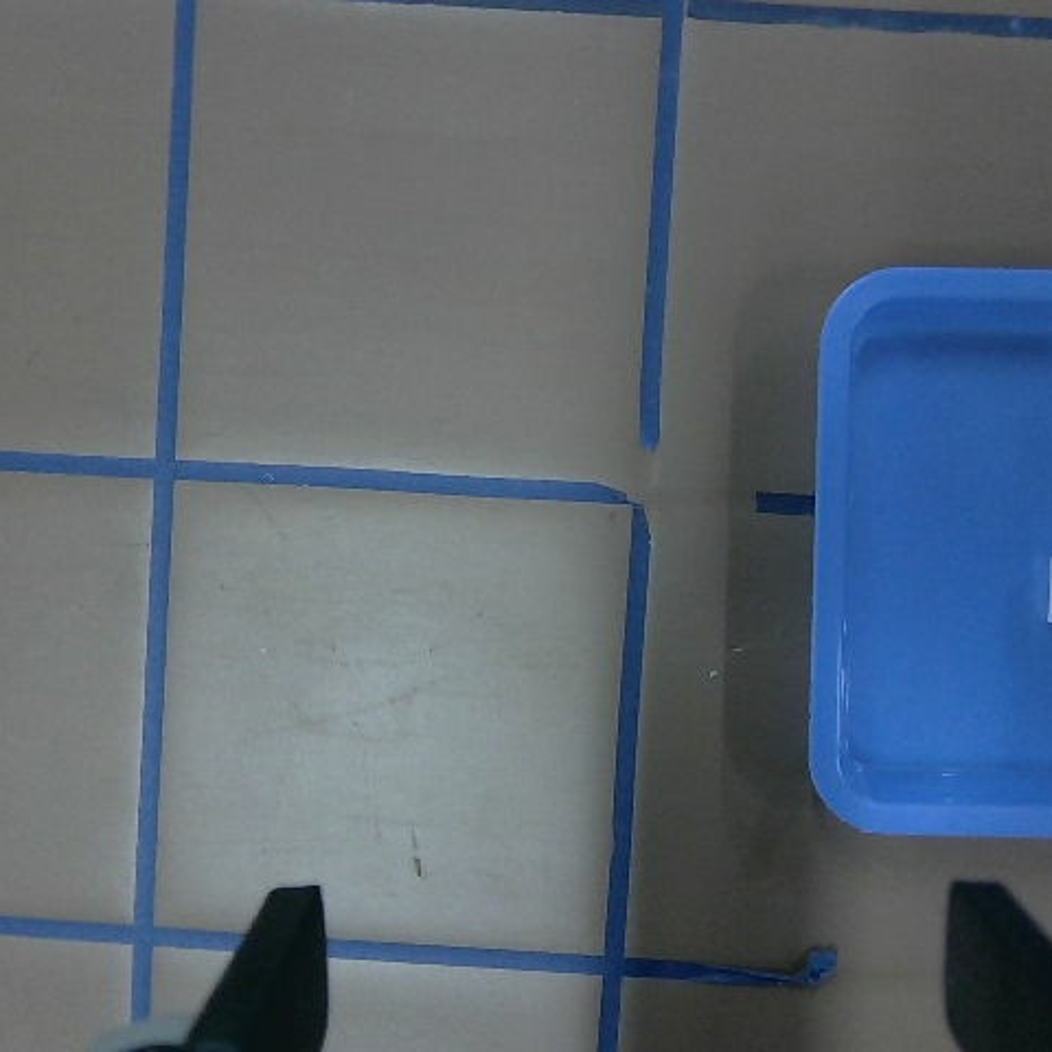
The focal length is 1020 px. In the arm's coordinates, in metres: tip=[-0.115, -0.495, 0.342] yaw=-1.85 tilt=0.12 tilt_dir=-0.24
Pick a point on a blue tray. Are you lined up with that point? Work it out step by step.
Blue tray: at (1018, 417)
Going straight down, the gripper lands at: (597, 647)
Error right in the picture ≈ 0.211 m
Error up in the picture ≈ 0.110 m
Picture right, in the arm's axes = (cos(yaw), sin(yaw)) = (cos(-1.85), sin(-1.85)) = (-0.276, -0.961)
Picture up, in the arm's axes = (-sin(yaw), cos(yaw)) = (0.961, -0.276)
Move = error right × picture right + error up × picture up = 0.211 × (-0.276, -0.961) + 0.110 × (0.961, -0.276) = (0.047, -0.233) m
New position = tip + move = (-0.115, -0.495) + (0.047, -0.233) = (-0.068, -0.728) m
Length of the move = √(0.047² + (-0.233)²) = 0.238 m
Lined up (within 0.02 m)? 0.238 ≥ 0.02, so no
